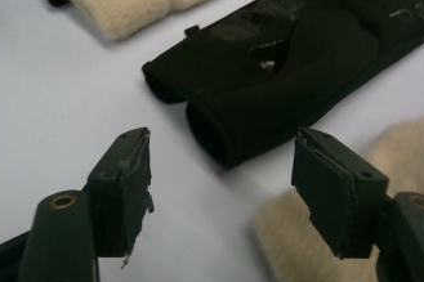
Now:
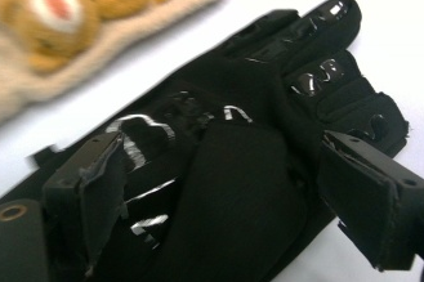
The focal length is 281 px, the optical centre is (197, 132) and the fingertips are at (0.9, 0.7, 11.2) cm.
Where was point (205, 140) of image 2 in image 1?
[301, 18]
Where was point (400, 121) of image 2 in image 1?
out of view
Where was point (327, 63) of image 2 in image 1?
out of view
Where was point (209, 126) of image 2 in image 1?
[302, 14]
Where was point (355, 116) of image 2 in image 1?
[405, 2]
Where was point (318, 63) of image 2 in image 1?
out of view
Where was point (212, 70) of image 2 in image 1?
out of view
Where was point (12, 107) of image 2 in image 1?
[165, 10]
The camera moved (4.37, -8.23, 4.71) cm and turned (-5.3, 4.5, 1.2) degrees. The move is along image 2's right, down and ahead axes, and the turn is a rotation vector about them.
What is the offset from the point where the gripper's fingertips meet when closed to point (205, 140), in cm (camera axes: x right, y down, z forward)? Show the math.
Match in image 1: (301, 18)
Lens distortion: small
With the camera's turn undone = (301, 18) rotated by (5.3, -4.5, -1.2) degrees = (278, -12)
Parallax in y = -12 − 140 = -152 px
Pixels from centre = -12 − 132 = -144 px
Depth = (focal length × move down − pixels from centre × move ahead) / parallax = (281 × (-8.23) − (-144) × 4.71) / (-152) = (-2312.63 − (-678.24)) / (-152) = -1634.39 / (-152) = 10.8 cm
Right of the camera = (x − centre x) × depth / focal length = (205 − 197) × 10.8 / 281 = 0.3 cm
Down from the camera = (y − centre y) × depth / focal length = (140 − 132) × 10.8 / 281 = 0.3 cm
Offset = (right, down, depth) − fingertips = (0.3, 0.3, 10.8) − (0.9, 0.7, 11.2) = (-0.6, -0.4, -0.4) cm
Would the fingertips close on that exact spot? yes
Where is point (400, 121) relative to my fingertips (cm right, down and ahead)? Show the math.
Match in image 1: out of view, so can't triangulate
Estimated depth ≈ 11.9 cm
Right of the camera = (x − centre x) × depth / focal length = (400 − 197) × 11.9 / 281 = 8.6 cm
Down from the camera = (y − centre y) × depth / focal length = (121 − 132) × 11.9 / 281 = -0.5 cm
Offset = (right, down, depth) − fingertips = (8.6, -0.5, 11.9) − (0.9, 0.7, 11.2) = (7.7, -1.2, 0.7) cm
Would the fingertips close on that exact spot? no
